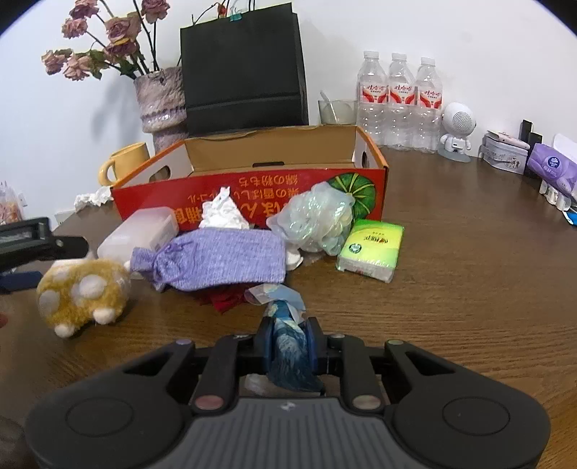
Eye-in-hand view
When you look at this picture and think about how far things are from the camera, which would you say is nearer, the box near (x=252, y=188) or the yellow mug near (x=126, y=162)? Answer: The box.
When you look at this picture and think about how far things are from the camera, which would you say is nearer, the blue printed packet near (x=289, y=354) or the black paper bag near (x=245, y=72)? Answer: The blue printed packet.
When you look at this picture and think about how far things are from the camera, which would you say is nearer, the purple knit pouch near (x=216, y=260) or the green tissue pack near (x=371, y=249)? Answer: The purple knit pouch.
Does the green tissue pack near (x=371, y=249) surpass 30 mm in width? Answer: Yes.
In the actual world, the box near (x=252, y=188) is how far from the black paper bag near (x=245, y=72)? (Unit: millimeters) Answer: 346 mm.
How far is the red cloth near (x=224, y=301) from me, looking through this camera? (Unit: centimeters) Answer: 20.3 cm.
